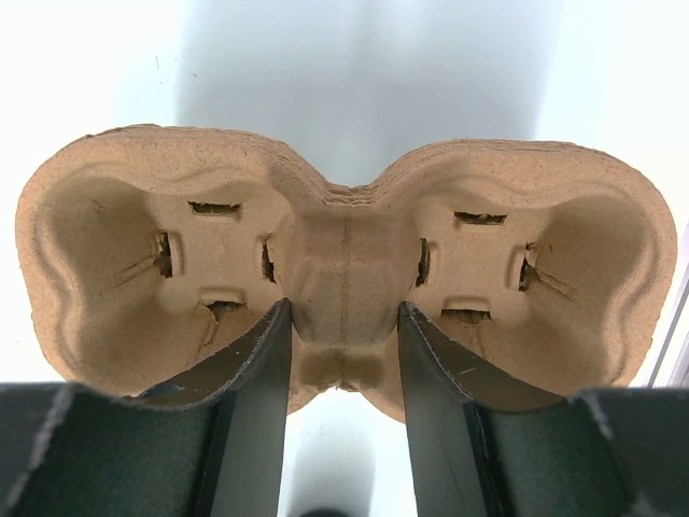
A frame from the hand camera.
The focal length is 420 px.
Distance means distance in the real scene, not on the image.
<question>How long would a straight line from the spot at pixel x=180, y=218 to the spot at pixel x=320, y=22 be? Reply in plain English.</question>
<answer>Around 11.8 centimetres, point to point.</answer>
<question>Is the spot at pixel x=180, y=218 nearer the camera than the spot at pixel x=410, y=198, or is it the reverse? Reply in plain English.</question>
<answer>That would be the spot at pixel x=410, y=198.</answer>
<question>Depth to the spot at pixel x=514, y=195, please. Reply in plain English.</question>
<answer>Maybe 12.4 centimetres.</answer>
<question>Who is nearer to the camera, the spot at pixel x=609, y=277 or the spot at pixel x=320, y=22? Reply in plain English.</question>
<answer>That's the spot at pixel x=609, y=277.</answer>
